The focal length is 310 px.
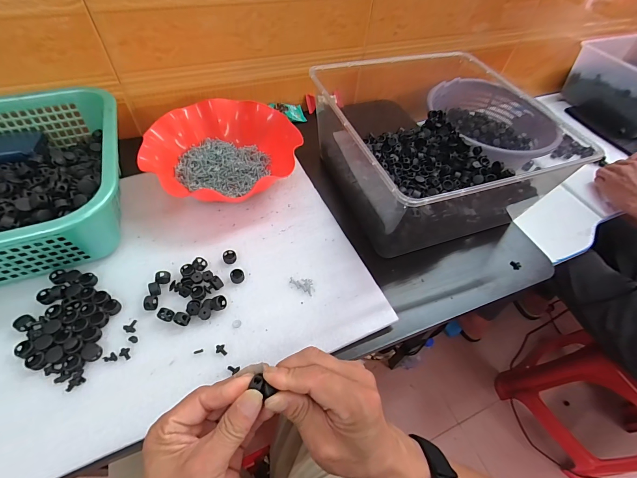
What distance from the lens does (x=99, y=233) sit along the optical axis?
37.5cm

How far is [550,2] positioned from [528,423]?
1.25 m

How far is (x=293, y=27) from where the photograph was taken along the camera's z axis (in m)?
0.55

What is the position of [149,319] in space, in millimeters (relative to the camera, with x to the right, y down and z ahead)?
(-196, 93, 357)

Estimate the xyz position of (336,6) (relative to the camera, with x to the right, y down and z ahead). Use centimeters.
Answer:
(3.1, -41.6, 55.1)

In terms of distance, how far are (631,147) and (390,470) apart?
1.32 metres

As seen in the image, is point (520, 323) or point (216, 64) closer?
point (216, 64)

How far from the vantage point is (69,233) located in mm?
340

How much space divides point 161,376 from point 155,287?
4.02 inches

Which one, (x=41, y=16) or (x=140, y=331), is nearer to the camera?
(x=140, y=331)

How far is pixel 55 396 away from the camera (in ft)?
1.00

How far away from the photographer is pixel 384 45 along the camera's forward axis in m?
0.67

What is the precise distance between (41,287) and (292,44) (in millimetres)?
544

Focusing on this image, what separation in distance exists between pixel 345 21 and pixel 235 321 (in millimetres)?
572

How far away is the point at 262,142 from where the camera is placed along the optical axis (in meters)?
0.54

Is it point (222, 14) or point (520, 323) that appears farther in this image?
point (520, 323)

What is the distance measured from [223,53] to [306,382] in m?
0.55

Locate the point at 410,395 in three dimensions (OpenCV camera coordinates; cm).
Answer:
(33.0, 56.1, 110.6)

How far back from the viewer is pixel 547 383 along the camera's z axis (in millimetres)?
947

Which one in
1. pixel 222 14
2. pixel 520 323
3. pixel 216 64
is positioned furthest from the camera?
pixel 520 323

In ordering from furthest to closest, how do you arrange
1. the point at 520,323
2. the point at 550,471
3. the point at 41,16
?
the point at 520,323
the point at 550,471
the point at 41,16

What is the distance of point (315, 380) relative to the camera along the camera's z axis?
231 millimetres

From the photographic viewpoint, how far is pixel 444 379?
3.648 ft
